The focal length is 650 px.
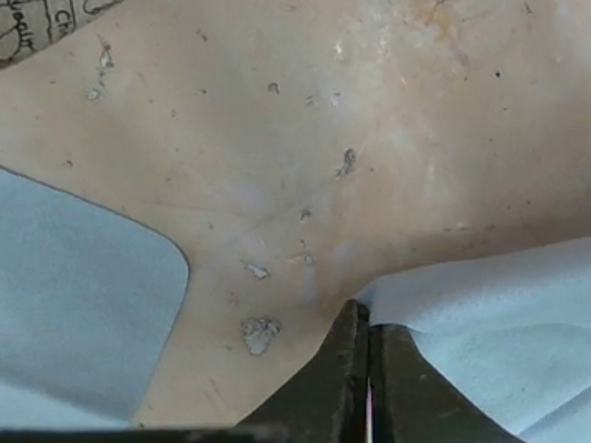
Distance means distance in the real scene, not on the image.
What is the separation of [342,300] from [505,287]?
0.04 meters

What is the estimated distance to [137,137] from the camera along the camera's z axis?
5.42 inches

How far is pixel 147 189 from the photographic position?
14.0cm

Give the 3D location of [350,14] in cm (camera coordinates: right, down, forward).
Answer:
(1.2, -4.5, 14.1)

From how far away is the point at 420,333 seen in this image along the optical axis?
14.8 cm

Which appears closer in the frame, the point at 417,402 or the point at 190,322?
the point at 417,402

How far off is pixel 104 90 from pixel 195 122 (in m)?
0.02

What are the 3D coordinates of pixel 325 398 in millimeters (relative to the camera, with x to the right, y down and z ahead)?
(4, 25, 90)

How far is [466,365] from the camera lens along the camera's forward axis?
0.16 metres

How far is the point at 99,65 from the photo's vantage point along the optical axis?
0.13 meters

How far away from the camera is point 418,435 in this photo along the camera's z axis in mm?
75

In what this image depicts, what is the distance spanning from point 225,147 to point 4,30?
6.2 centimetres

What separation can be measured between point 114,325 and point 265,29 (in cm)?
7.0

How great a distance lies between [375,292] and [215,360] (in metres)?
0.04

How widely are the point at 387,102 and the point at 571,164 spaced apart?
0.166ft

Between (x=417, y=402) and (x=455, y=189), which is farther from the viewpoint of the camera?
(x=455, y=189)

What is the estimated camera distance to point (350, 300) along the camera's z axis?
5.77 inches

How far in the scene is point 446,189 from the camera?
0.15m

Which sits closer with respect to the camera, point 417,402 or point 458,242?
point 417,402

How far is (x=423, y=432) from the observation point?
7.6 cm

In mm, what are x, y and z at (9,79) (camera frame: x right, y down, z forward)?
(-55, -27, 132)
